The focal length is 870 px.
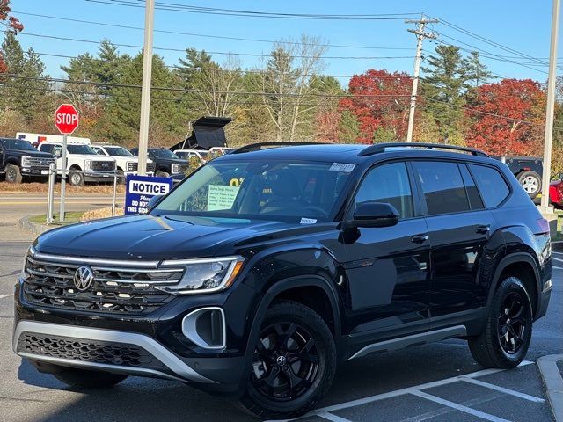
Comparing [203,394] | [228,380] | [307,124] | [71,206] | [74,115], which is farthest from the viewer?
[307,124]

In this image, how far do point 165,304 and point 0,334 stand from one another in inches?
143

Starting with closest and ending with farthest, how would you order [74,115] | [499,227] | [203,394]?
[203,394] < [499,227] < [74,115]

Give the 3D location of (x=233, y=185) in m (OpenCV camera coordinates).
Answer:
(-0.36, -0.19, 6.50)

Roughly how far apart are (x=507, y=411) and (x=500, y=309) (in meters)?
1.35

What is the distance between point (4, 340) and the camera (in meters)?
7.63

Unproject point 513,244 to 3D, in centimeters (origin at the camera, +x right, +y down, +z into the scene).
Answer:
(193, 28, 725)

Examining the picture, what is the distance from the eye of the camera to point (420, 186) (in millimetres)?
6648

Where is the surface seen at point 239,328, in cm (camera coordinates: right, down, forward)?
(-24, 67, 495)

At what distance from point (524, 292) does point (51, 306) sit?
13.6 ft

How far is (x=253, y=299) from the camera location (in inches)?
197

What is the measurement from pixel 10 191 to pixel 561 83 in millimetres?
42718

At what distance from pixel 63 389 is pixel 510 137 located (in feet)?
233

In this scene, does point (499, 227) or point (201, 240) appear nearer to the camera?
point (201, 240)

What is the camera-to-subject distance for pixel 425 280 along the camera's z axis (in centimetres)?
630

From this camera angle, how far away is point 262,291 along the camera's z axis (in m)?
5.07

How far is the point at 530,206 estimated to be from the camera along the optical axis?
7793 mm

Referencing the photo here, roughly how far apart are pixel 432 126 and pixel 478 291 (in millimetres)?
60905

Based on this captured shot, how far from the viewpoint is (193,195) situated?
261 inches

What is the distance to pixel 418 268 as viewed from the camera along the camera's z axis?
623cm

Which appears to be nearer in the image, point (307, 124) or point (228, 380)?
point (228, 380)

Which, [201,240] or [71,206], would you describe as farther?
[71,206]

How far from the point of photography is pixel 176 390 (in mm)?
6156
